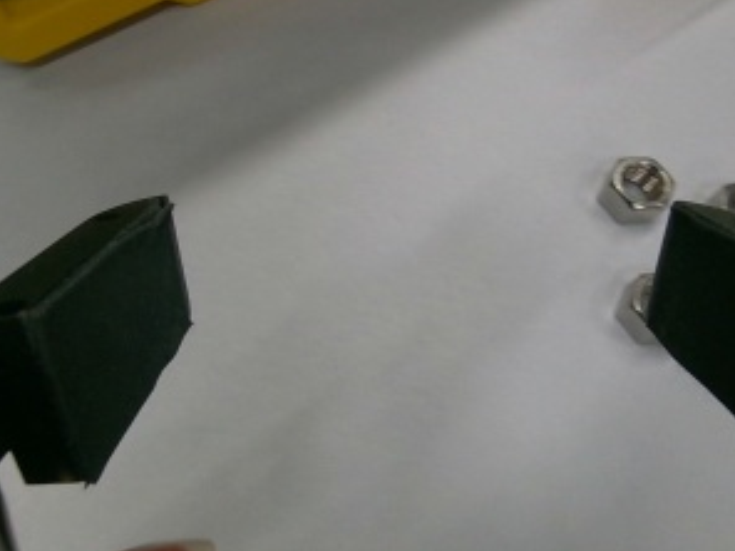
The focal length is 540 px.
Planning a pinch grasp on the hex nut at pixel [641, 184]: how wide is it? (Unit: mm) 23 mm
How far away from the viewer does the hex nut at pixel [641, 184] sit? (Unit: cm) 18.7 cm
